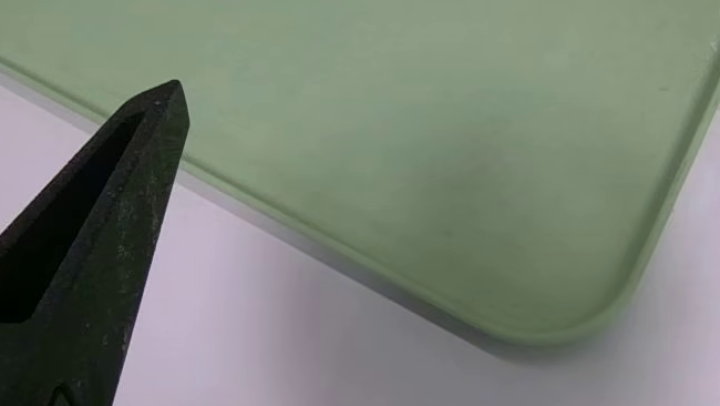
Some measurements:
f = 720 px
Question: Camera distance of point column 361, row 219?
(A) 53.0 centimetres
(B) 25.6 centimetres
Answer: B

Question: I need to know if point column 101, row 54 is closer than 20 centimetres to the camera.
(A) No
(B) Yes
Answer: A

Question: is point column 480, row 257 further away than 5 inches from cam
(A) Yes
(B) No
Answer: A

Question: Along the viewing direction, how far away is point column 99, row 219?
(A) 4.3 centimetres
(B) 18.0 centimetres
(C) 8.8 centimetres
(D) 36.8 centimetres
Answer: C

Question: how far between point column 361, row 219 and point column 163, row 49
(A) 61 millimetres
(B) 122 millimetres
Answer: B

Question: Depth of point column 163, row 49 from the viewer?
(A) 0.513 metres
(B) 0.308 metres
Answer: B

